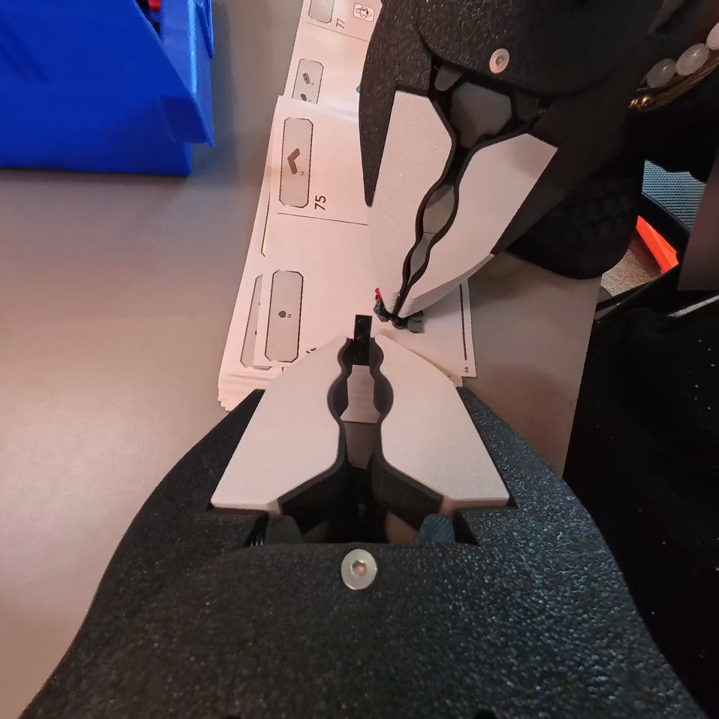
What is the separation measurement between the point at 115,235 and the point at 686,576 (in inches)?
12.49

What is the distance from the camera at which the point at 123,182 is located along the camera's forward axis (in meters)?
0.170

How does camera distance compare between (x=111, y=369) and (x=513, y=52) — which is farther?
(x=111, y=369)

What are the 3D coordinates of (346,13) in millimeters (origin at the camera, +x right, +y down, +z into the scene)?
(-10, -269, 235)

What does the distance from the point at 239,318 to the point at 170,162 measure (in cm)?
9.4

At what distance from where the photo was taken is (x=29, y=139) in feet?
0.469

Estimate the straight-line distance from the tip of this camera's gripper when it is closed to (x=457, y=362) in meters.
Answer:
0.071

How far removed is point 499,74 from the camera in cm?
10.0

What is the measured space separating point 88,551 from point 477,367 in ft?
0.690

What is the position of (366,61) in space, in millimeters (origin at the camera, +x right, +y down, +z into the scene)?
(2, -107, 109)

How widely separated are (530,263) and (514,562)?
21.0 cm

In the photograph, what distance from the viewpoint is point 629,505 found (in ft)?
0.518

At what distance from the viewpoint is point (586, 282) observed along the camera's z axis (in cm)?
21.6

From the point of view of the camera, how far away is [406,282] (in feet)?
0.490

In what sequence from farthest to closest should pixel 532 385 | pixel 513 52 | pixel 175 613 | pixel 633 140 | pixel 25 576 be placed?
pixel 633 140
pixel 532 385
pixel 25 576
pixel 513 52
pixel 175 613

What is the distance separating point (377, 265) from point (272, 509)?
0.392ft

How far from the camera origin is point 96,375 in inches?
5.71

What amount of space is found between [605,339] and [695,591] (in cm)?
14.7

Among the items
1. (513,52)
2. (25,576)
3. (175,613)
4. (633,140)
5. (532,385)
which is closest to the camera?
(175,613)

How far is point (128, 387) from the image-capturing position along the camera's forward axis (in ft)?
0.480

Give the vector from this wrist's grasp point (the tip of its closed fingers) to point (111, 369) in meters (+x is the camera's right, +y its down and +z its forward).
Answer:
(-0.121, 0.014, 0.002)

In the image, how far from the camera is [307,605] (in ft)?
0.150

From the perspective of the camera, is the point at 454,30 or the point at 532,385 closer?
the point at 454,30

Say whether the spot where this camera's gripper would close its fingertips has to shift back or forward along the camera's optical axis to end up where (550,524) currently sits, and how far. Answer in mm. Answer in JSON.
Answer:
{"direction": "back", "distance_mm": 85}

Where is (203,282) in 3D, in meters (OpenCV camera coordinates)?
(-0.086, -0.042, 0.166)

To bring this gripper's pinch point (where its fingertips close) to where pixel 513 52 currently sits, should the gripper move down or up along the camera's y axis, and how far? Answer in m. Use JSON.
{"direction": "up", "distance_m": 0.089}

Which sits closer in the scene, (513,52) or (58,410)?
(513,52)
